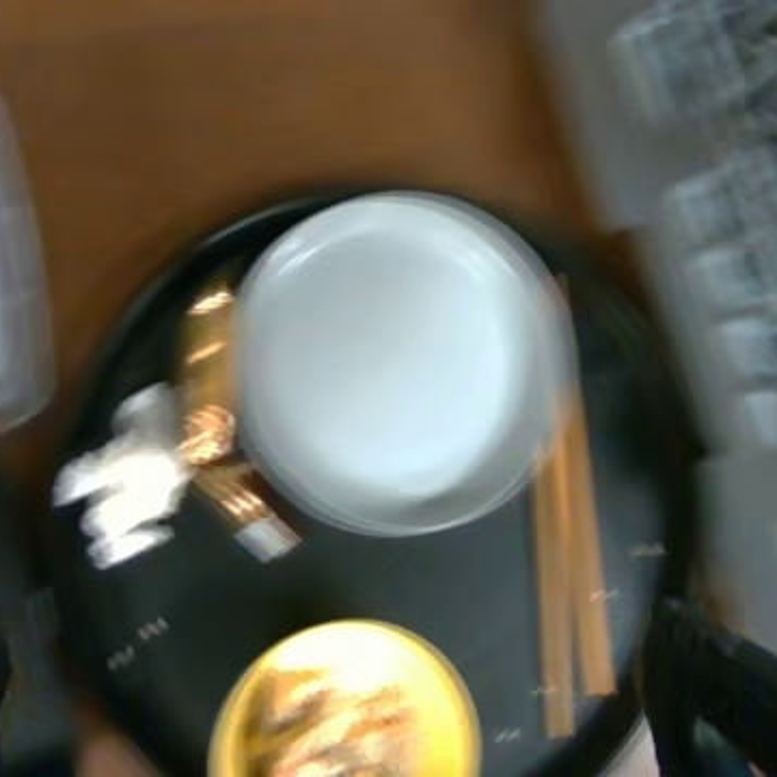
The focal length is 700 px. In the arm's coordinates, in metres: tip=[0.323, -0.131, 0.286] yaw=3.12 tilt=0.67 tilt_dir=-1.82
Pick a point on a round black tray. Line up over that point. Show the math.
Round black tray: at (173, 616)
Where the gripper would land: (233, 556)
Error right in the picture ~ -0.030 m
Error up in the picture ~ -0.031 m
Picture right, in the arm's axes = (cos(yaw), sin(yaw)) = (cos(3.12), sin(3.12)) = (-1.000, 0.022)
Picture up, in the arm's axes = (-sin(yaw), cos(yaw)) = (-0.022, -1.000)
Move = error right * picture right + error up * picture up = -0.030 * (-1.000, 0.022) + (-0.031) * (-0.022, -1.000) = (0.031, 0.030) m
Goal = tip + move = (0.323, -0.131) + (0.031, 0.030) = (0.354, -0.101) m
Distance to move = sqrt(0.031**2 + 0.030**2) = 0.043 m
Lined up before the move (within 0.02 m)? 0.043 >= 0.02, so no
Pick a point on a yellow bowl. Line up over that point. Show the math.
Yellow bowl: at (376, 655)
Where the gripper would land: (233, 556)
Error right in the picture ~ 0.071 m
Error up in the picture ~ -0.046 m
Picture right, in the arm's axes = (cos(yaw), sin(yaw)) = (cos(3.12), sin(3.12)) = (-1.000, 0.022)
Picture up, in the arm's axes = (-sin(yaw), cos(yaw)) = (-0.022, -1.000)
Move = error right * picture right + error up * picture up = 0.071 * (-1.000, 0.022) + (-0.046) * (-0.022, -1.000) = (-0.070, 0.048) m
Goal = tip + move = (0.323, -0.131) + (-0.070, 0.048) = (0.253, -0.083) m
Distance to move = sqrt((-0.070)**2 + 0.048**2) = 0.085 m
Lined up before the move (within 0.02 m)? 0.085 >= 0.02, so no
